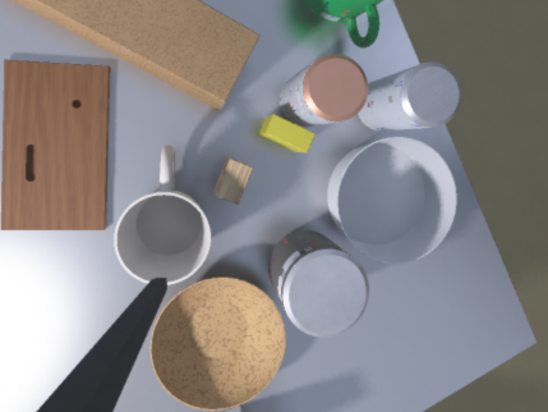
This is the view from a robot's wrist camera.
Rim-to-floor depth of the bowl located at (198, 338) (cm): 4.0 cm
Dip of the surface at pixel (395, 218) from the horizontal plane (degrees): 0 deg
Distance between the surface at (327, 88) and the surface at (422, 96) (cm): 7.8 cm
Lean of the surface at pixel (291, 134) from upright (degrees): 89 deg
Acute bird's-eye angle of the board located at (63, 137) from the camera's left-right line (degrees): 88 deg
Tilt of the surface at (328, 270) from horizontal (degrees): 0 deg
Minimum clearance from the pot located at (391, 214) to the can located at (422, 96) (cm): 0.7 cm
